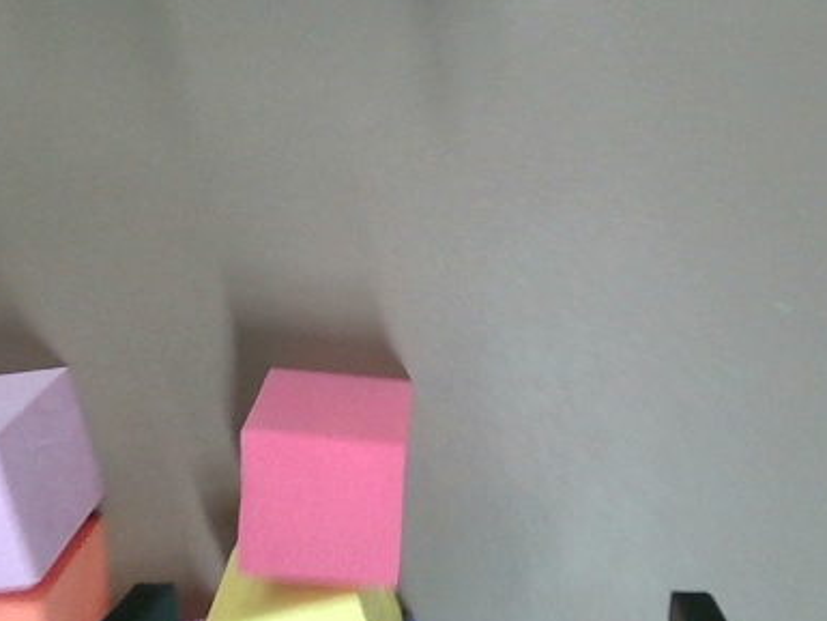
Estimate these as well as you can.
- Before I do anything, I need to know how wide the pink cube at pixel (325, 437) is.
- roughly 5.6 centimeters
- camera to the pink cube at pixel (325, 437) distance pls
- roughly 28.4 centimeters
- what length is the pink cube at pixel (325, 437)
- roughly 8.1 centimeters
